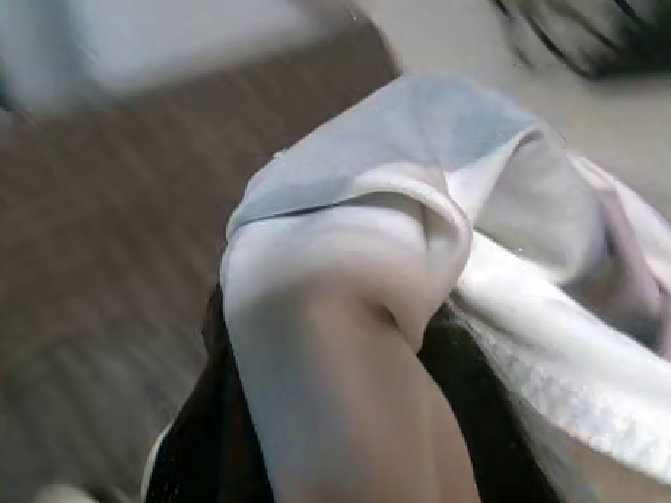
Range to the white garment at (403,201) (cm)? 7.2 centimeters.
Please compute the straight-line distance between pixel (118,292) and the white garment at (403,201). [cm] 27.8 centimeters.
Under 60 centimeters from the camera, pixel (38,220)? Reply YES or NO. YES.
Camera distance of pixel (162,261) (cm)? 33.4 centimeters.
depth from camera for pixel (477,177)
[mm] 87 millimeters.
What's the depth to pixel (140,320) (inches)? 12.8 inches.
